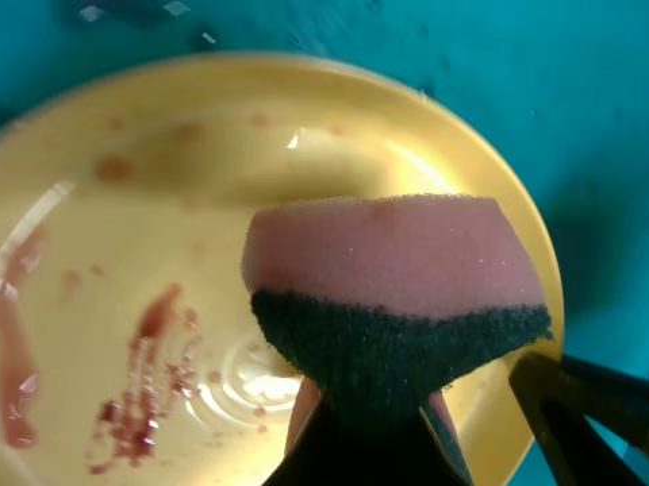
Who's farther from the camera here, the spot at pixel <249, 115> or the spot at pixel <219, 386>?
The spot at pixel <219, 386>.

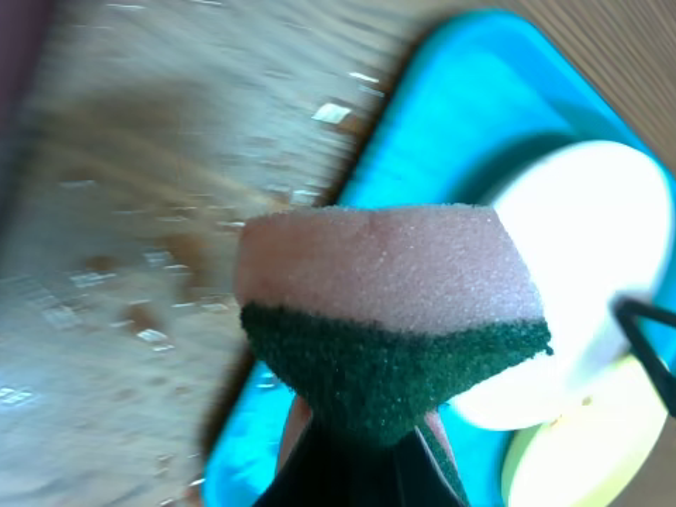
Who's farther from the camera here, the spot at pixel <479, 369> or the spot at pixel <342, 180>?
The spot at pixel <342, 180>.

